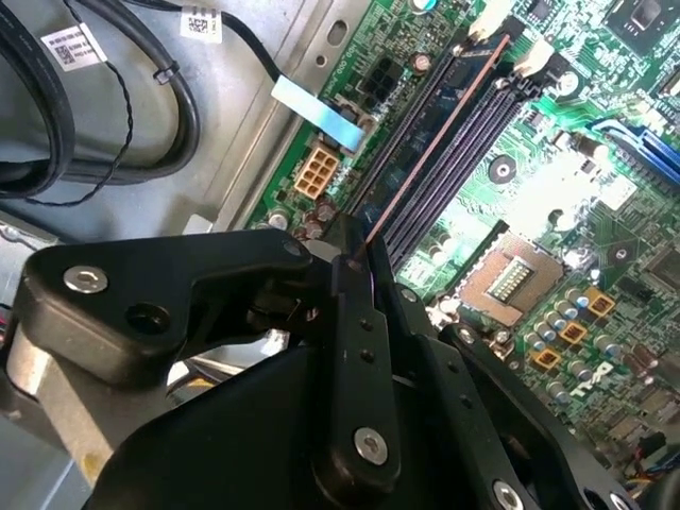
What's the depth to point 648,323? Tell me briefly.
21.3 cm from the camera.

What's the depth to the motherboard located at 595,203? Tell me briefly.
18.3 cm from the camera.

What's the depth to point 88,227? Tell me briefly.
18.7 cm from the camera.

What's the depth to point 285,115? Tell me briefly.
17.1 cm from the camera.

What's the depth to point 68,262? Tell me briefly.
7.0 cm from the camera.

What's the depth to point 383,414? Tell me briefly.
7.0 cm from the camera.

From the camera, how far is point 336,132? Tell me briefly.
Roughly 14.4 cm.

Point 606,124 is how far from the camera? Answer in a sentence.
It's roughly 15.3 cm from the lens.

